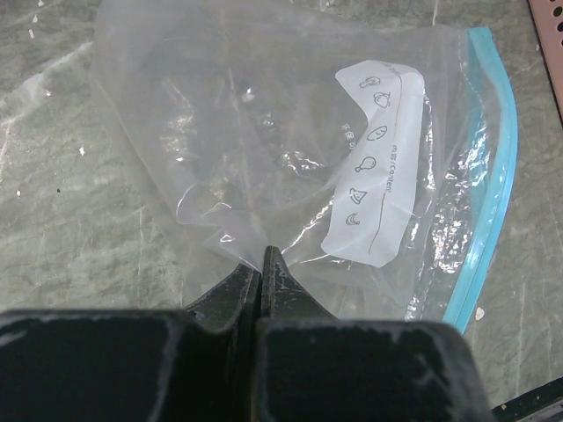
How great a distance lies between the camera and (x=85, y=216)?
0.616 feet

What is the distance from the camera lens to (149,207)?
0.654ft

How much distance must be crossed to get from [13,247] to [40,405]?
0.596ft

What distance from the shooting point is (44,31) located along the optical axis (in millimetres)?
192

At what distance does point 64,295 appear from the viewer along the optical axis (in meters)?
0.180

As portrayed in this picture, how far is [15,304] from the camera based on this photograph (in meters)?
0.172

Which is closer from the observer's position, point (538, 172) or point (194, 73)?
point (194, 73)

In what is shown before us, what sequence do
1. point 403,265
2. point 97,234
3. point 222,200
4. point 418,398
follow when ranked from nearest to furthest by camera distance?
point 418,398, point 97,234, point 222,200, point 403,265

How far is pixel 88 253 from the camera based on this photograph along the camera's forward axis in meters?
0.186

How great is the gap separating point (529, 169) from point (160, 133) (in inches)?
12.54

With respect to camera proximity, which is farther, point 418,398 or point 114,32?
point 114,32

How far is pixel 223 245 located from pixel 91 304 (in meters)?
0.078

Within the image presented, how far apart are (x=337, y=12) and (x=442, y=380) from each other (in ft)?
0.936

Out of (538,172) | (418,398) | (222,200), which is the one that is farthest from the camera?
(538,172)

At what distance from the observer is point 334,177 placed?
9.63 inches

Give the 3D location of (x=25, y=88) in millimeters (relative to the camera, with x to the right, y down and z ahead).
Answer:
(-139, -68, 185)

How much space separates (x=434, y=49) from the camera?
0.291 metres

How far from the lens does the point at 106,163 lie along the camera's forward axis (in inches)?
7.65

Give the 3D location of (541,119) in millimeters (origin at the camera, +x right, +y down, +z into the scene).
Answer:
(251, -91, 327)

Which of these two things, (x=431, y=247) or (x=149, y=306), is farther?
(x=431, y=247)

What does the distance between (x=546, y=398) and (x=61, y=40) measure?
0.452 metres

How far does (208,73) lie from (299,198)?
0.329 feet

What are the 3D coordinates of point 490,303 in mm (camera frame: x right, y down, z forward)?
(171, 74, 277)
